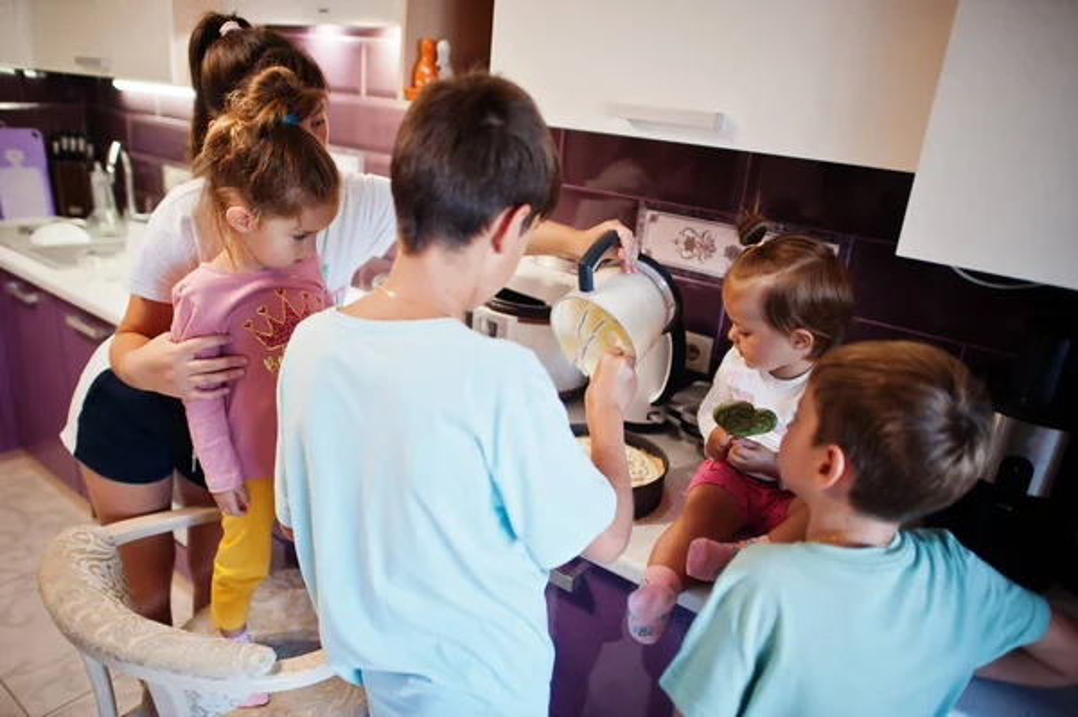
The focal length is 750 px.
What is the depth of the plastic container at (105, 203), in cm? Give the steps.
Opposite edges: (100, 162), (100, 232)
Physical size ≈ 25.4 cm
Size in pixels = 232 - 162 = 70 px
Depth = focal length * physical size / size in pixels = 750 * 25.4 / 70 = 272.1 cm
